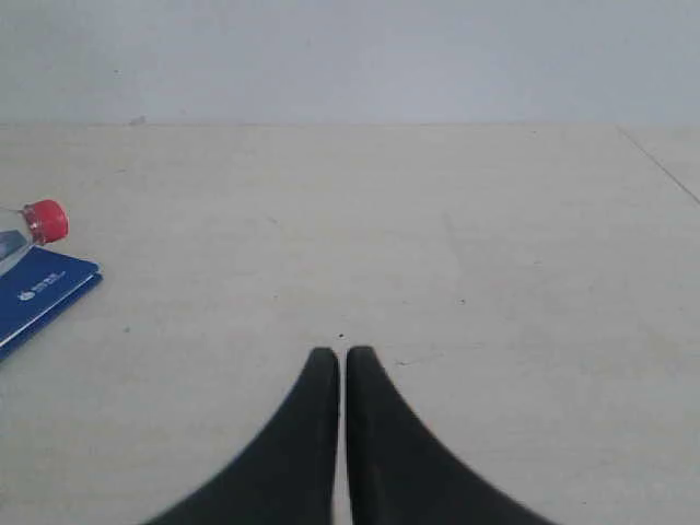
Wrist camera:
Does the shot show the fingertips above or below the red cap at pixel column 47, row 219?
below
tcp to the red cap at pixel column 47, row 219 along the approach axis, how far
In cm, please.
29.4 cm
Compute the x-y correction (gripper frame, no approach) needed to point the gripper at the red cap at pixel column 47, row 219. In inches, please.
8.8 in left; 2.2 in down
